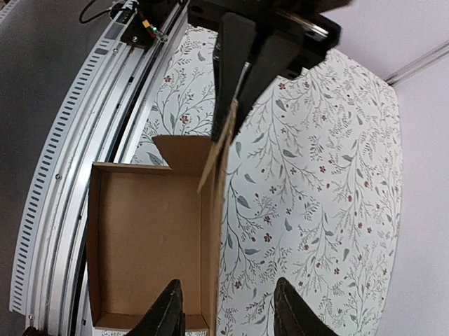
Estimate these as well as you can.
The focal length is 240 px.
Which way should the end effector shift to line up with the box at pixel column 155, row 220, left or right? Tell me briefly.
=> Left, as far as I can tell.
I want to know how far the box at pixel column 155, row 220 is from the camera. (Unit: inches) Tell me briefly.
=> Roughly 14.9 inches from the viewpoint.
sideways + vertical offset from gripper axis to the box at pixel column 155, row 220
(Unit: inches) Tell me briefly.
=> Shift 4.6 inches left and 6.0 inches down.
